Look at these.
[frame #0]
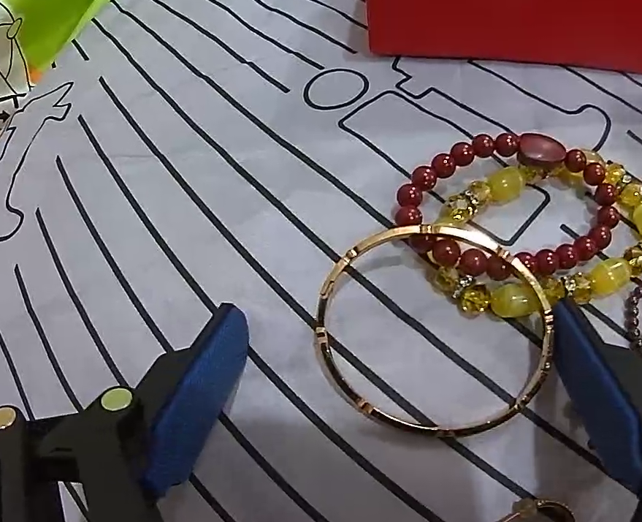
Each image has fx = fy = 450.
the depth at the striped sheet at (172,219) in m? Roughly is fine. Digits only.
0.15

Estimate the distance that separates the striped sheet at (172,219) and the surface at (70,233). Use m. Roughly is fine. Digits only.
0.04

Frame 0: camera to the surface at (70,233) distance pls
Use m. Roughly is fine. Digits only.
0.15

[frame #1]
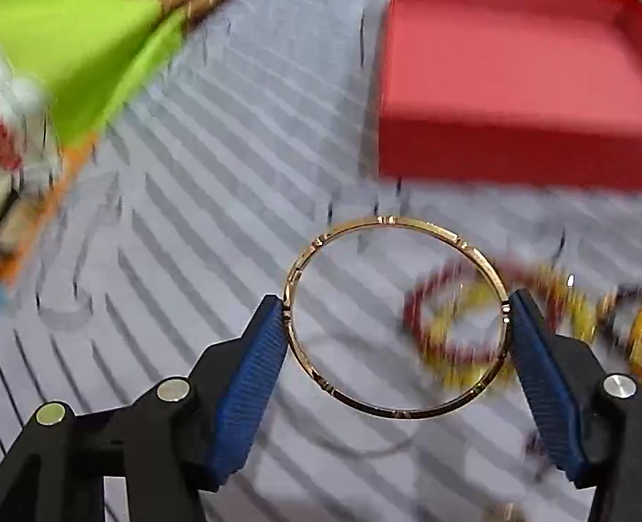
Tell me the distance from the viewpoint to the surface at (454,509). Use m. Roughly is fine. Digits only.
0.15

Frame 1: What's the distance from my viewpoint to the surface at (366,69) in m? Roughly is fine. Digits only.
0.30

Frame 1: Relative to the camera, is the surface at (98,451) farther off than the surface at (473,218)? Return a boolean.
False

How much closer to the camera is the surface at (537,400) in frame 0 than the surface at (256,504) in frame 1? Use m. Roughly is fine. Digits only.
0.05

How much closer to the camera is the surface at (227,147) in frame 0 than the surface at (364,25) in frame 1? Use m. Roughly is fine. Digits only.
0.18

